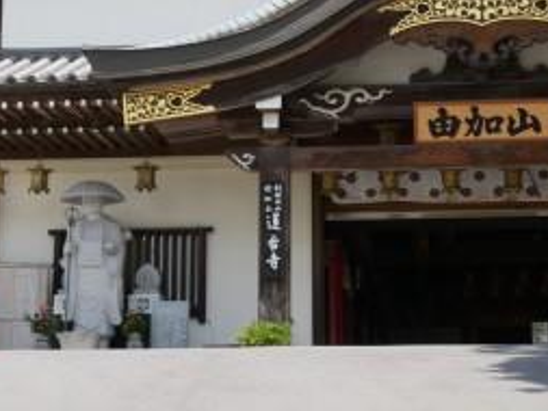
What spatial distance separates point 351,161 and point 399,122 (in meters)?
1.10

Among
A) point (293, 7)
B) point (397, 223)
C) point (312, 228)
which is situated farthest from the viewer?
point (397, 223)

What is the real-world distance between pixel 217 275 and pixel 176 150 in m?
1.68

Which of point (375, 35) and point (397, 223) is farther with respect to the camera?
point (397, 223)

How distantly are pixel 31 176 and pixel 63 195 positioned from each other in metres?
0.95

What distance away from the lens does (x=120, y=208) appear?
1849 cm

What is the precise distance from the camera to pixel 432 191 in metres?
18.0

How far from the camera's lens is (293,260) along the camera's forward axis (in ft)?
58.3

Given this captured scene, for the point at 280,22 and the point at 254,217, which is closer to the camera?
the point at 280,22

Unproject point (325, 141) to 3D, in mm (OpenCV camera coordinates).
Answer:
(653, -803, 17792)

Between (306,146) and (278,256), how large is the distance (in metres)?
1.76

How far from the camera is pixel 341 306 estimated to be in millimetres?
20077

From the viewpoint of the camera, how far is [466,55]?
16210 millimetres

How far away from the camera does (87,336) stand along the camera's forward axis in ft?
56.1

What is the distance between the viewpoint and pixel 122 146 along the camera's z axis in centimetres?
1820

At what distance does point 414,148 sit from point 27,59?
5.24m

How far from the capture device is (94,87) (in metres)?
16.6

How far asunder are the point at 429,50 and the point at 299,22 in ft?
6.94

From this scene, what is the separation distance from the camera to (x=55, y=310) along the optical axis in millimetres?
17606

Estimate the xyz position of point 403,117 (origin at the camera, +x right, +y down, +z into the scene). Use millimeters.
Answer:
(1503, -1014, 16359)

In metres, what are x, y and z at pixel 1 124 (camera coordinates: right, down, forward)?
(-3.35, -1.00, 17.43)

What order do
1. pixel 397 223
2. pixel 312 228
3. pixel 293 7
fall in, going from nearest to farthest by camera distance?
pixel 293 7 < pixel 312 228 < pixel 397 223
